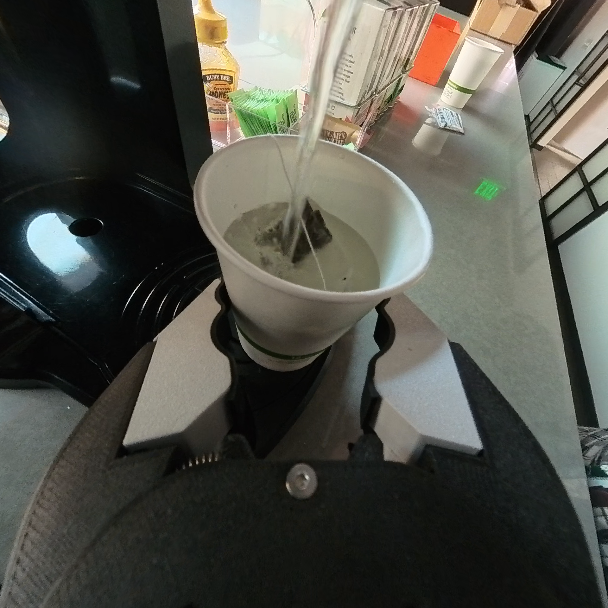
As for the surface at (420, 39) and the surface at (226, 231), the farther away is the surface at (420, 39).
The range from the camera to the surface at (46, 118) is 18.5 cm.
Of the surface at (561, 114) and the surface at (319, 424), the lower depth value goes to the surface at (319, 424).
Measured from the camera, the farther of the surface at (155, 224) and the surface at (556, 260) is the surface at (556, 260).
A string stretched from the surface at (556, 260) to the surface at (226, 231) would measure 324.5 cm.
